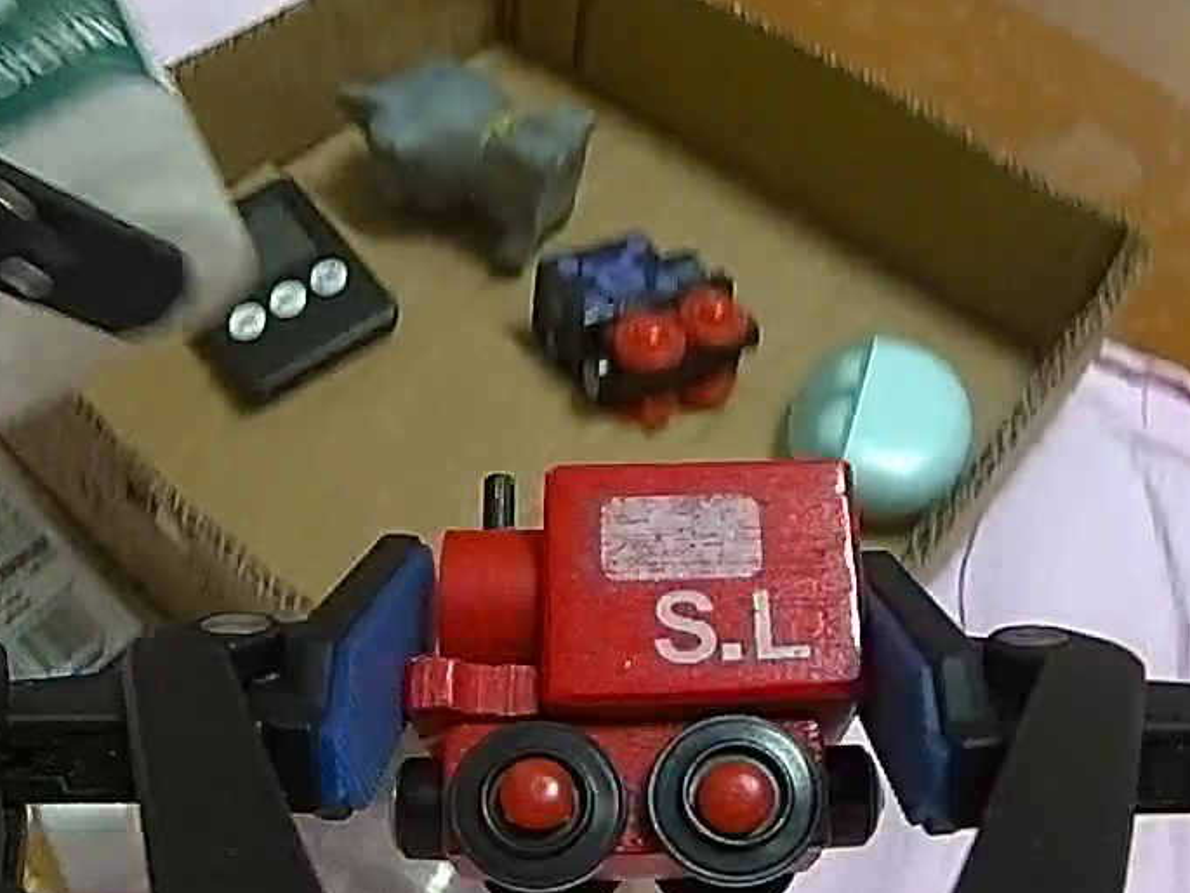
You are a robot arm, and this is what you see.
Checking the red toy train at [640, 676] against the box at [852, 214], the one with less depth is the red toy train.
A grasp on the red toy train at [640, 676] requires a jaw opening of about 0.043 m.
